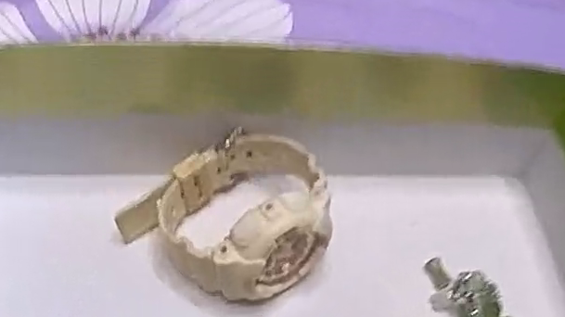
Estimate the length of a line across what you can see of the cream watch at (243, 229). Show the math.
Physical size ≈ 6.3 cm
Opposite edges: (185, 158), (290, 285)
Apparent size = √((290 − 185)² + (285 − 158)²) = 165 px
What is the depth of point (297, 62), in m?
0.20
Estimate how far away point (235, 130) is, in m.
0.22
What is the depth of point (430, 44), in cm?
33.9
